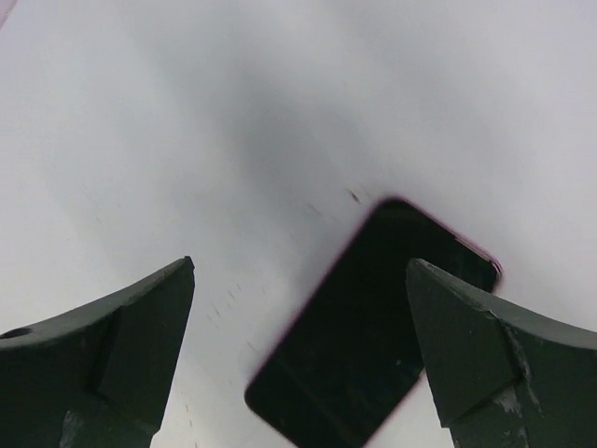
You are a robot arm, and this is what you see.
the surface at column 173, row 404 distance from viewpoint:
9.0 in
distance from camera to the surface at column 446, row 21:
6.5 in
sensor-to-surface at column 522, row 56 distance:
6.3 in
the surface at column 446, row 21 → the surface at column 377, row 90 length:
1.7 in
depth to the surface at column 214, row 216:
8.1 in
